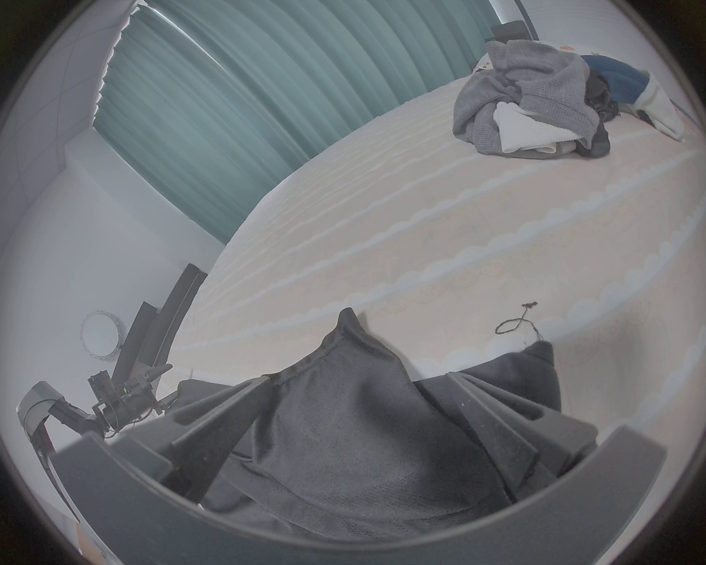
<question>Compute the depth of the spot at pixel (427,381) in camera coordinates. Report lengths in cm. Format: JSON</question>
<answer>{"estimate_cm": 10.8}</answer>
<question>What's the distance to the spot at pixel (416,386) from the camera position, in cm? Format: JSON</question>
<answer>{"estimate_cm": 11.0}</answer>
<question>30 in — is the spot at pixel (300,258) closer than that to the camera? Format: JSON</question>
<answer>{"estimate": true}</answer>
